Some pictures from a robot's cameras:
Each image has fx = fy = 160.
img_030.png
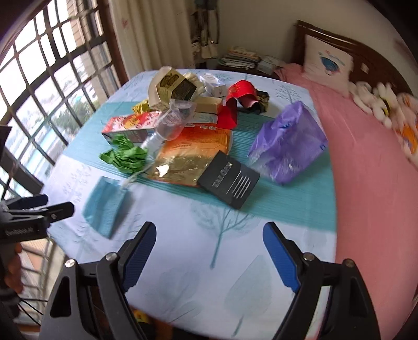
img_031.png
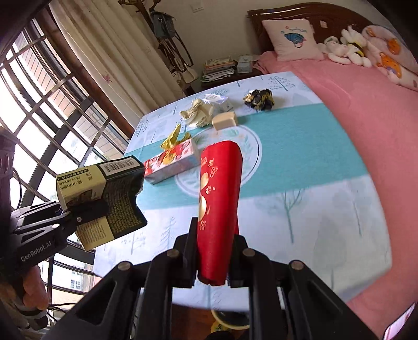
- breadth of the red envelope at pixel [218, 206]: 2.3 centimetres
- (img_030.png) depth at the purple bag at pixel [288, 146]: 21.9 centimetres
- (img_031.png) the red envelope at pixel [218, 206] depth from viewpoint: 8.7 centimetres
